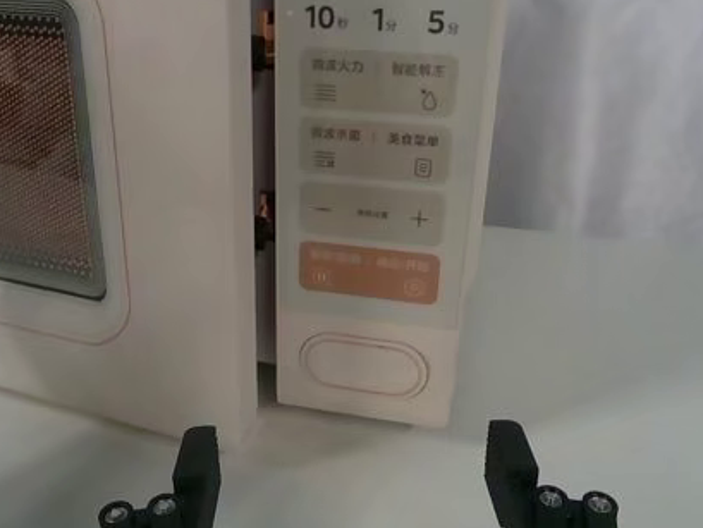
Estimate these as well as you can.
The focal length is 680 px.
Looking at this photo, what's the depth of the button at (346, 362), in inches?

I'd estimate 11.9 in.

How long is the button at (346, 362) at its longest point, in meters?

Best guess, 0.057 m.

